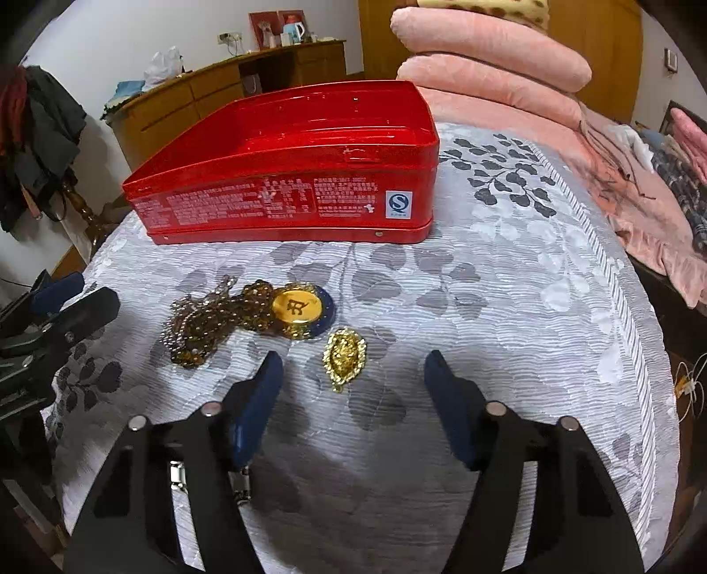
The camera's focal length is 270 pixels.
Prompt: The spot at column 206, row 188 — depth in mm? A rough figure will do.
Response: 150 millimeters

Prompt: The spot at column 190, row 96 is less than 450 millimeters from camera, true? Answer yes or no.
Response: no

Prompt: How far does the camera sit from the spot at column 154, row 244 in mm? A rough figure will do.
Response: 201 millimeters

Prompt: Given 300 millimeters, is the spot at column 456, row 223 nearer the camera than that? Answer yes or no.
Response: yes

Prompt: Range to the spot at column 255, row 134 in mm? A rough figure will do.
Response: 323 millimeters

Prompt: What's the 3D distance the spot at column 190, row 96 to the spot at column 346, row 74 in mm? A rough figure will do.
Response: 1741 millimeters

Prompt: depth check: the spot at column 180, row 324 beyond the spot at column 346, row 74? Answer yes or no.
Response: no

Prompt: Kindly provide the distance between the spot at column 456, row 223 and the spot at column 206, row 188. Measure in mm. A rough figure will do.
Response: 174 millimeters

